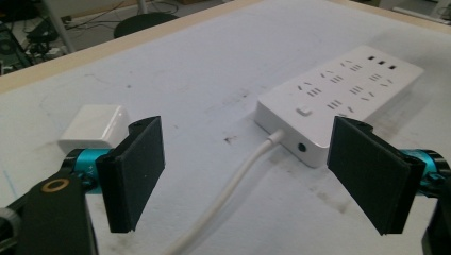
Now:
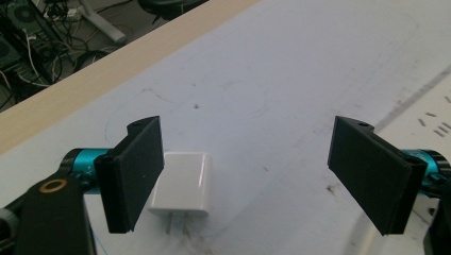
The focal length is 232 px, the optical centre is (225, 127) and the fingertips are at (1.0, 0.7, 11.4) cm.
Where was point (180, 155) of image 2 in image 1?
[97, 108]
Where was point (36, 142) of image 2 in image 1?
out of view
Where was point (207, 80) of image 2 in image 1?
[143, 69]
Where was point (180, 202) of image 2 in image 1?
[86, 135]
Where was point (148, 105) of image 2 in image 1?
[87, 85]
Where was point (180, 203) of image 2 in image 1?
[85, 136]
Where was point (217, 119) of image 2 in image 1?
[144, 94]
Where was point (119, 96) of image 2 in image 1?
[63, 79]
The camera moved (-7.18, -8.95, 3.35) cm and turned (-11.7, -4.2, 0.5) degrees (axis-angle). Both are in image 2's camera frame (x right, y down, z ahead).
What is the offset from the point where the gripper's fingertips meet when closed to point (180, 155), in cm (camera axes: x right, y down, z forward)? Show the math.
Match in image 1: (97, 108)
Lens distortion: small
Without the rotation = (97, 108) rotated by (11.7, 4.2, -0.5) degrees = (114, 62)
Disparity in y = 62 - 155 = -93 px
Pixels from centre = 62 - 127 = -65 px
Depth = (focal length * move down - pixels from centre * move ahead) / disparity = (232 * (-8.95) - (-65) * 3.35) / (-93) = (-2076.4 - (-217.75)) / (-93) = -1858.65 / (-93) = 20.0 cm
Right of the camera = (x - centre x) * depth / focal length = (180 - 225) * 20.0 / 232 = -3.9 cm
Down from the camera = (y - centre y) * depth / focal length = (155 - 127) * 20.0 / 232 = 2.4 cm
From the fingertips = (right, down, depth) - fingertips = (-3.9, 2.4, 20.0) - (1.0, 0.7, 11.4) = (-4.9, 1.7, 8.6) cm
Would closing now pinch that exact spot? no
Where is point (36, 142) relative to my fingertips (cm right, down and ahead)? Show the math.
Match in image 1: out of view, so can't triangulate
Estimated depth ≈ 24.0 cm
Right of the camera ≈ -19.8 cm
Down from the camera ≈ 1.6 cm
From the fingertips = (right, down, depth) - fingertips = (-19.8, 1.6, 24.0) - (1.0, 0.7, 11.4) = (-20.8, 0.9, 12.6) cm
Would closing now pinch that exact spot? no
